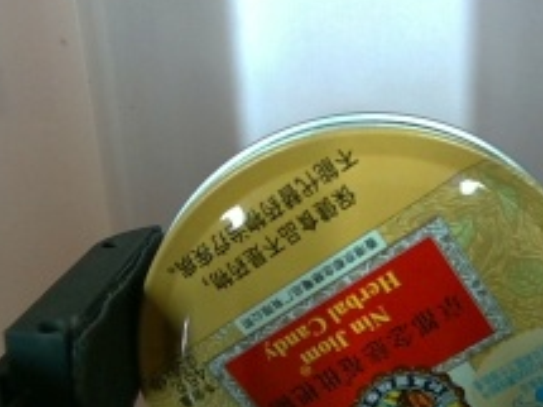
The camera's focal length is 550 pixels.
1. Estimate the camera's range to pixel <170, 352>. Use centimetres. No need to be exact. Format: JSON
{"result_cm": 7}
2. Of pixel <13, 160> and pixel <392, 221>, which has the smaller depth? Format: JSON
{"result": "pixel <392, 221>"}
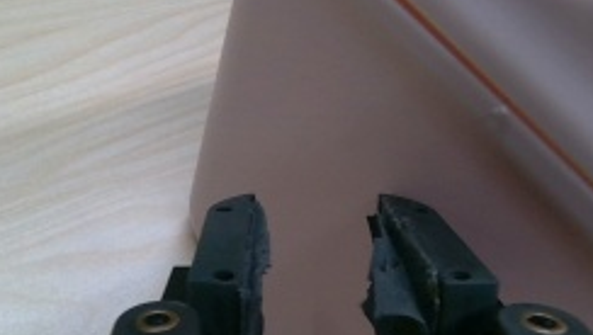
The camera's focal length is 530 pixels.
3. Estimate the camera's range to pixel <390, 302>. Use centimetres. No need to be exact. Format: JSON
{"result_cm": 8}
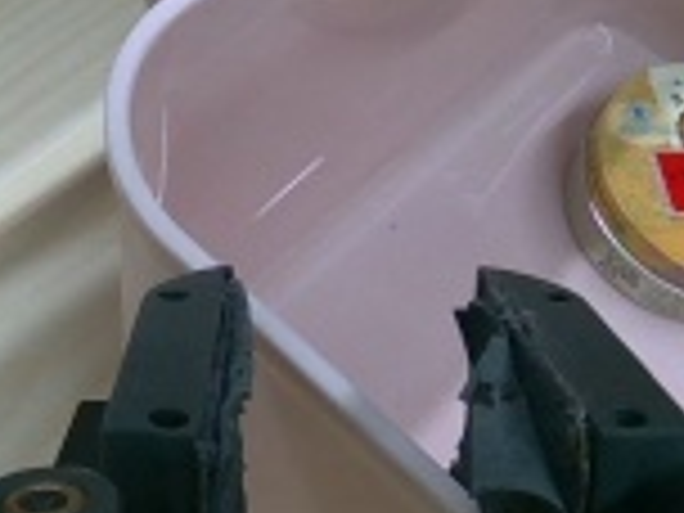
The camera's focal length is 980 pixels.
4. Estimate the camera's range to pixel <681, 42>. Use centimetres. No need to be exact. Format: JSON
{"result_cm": 30}
